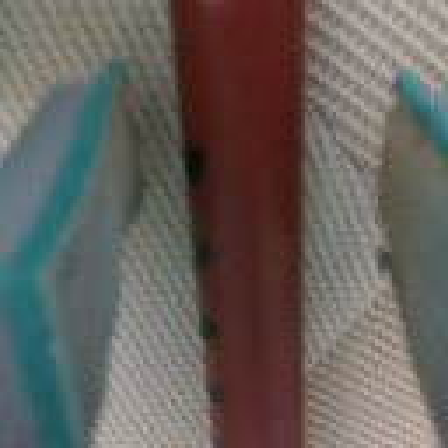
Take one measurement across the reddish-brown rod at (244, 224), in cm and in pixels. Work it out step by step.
Real size ≈ 2.0 cm
Edges: (194, 224), (299, 224)
Size in the image = 299 − 194 = 105 px
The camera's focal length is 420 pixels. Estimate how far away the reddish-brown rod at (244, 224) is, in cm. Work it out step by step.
Depth = focal length × real size ÷ size in the image = 420 × 2.0 ÷ 105 = 8.0 cm
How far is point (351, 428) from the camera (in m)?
0.123
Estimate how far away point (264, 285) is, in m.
0.082
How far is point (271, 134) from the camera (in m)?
0.072
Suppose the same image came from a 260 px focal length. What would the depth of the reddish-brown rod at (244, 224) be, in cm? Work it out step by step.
Depth = focal length × real size ÷ size in the image = 260 × 2.0 ÷ 105 = 5.0 cm
